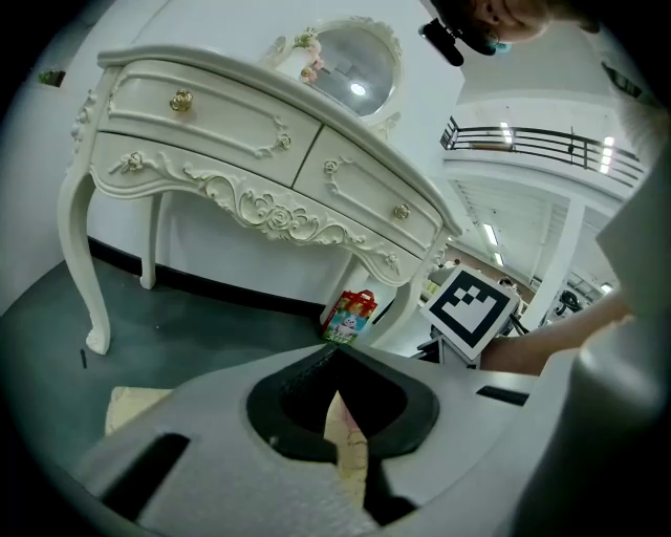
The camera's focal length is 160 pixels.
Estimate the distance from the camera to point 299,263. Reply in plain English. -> Depth: 766 mm.
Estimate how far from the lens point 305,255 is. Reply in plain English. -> Around 755 mm.
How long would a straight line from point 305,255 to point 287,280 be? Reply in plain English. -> That's roughly 163 mm.
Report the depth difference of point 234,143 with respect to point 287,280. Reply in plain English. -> -617 mm, approximately.
